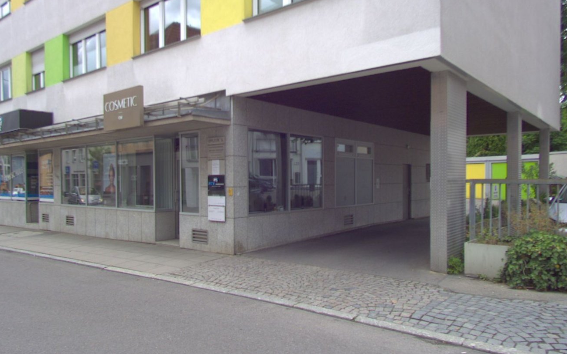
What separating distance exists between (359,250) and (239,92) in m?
3.88

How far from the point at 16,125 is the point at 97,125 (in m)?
3.34

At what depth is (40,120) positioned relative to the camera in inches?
513

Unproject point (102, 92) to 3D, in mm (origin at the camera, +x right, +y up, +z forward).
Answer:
(-4848, 2220, 11427)

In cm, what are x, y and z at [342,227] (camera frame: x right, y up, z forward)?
(160, -135, 1201)

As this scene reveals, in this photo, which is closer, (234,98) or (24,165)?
(234,98)

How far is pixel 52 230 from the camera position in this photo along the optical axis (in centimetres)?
1326

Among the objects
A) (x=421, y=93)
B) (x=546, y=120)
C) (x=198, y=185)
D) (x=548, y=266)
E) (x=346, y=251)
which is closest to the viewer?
(x=548, y=266)

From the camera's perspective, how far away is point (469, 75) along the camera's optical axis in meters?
7.56

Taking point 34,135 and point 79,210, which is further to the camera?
point 34,135

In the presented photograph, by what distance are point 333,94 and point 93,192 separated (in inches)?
335

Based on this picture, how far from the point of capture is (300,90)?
874 cm

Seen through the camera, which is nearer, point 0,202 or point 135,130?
point 135,130

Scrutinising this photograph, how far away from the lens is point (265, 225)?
9454mm

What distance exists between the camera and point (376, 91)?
348 inches

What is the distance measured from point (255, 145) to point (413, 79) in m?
3.69

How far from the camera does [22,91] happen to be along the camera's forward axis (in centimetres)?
1473

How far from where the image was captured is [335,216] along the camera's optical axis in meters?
11.7

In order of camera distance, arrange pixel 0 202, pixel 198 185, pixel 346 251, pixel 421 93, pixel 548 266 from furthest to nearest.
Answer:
pixel 0 202
pixel 198 185
pixel 421 93
pixel 346 251
pixel 548 266

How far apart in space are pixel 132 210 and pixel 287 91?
5.06 metres

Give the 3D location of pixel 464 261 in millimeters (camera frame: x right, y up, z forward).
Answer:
(2861, -1302, 7051)

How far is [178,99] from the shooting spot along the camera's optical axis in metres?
8.26

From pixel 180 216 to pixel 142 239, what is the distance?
1.64 metres
